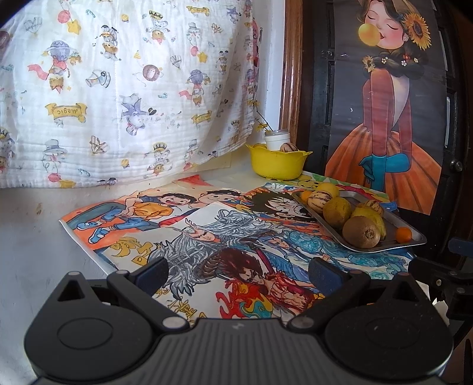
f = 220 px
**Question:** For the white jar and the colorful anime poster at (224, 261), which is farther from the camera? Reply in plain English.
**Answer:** The white jar sits farther back.

